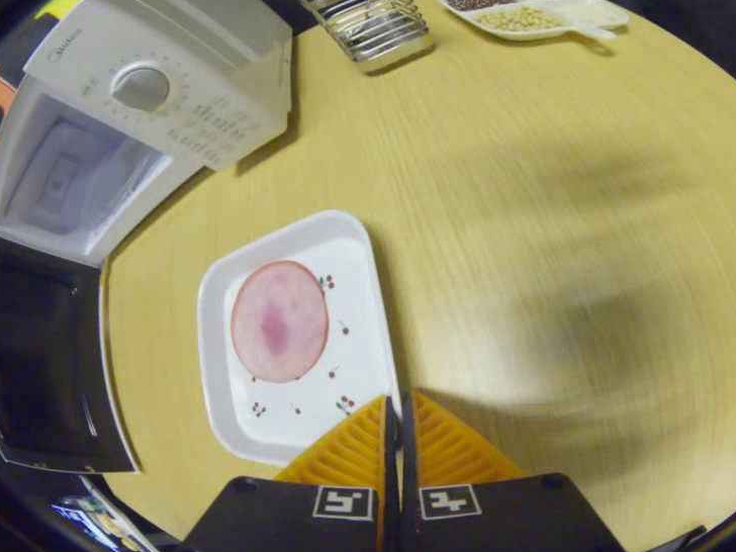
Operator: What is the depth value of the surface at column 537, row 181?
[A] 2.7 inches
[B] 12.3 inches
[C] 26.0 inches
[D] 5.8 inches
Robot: D
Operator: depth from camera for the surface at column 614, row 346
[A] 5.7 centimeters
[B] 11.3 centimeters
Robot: B
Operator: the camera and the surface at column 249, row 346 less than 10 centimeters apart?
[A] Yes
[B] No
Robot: B
